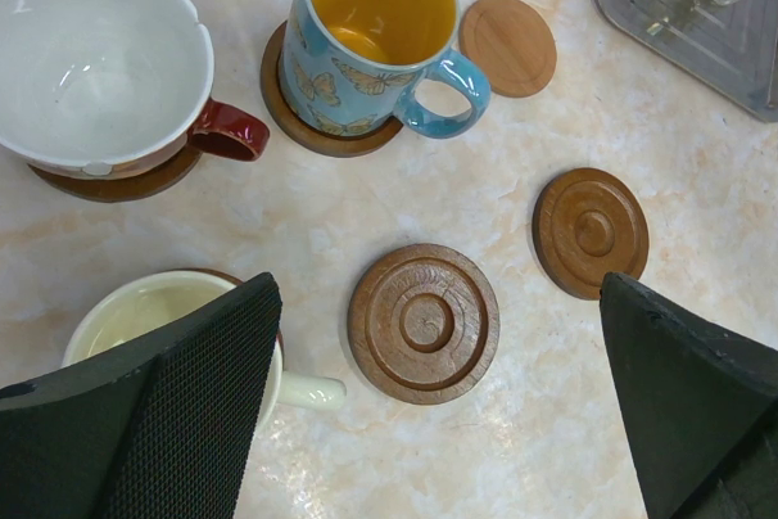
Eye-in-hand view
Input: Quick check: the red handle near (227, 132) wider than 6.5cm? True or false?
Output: False
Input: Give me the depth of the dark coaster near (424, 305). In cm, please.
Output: Around 38.6cm
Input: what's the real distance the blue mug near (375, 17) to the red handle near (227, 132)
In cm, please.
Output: Around 13.7cm
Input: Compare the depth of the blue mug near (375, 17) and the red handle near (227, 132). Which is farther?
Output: The blue mug
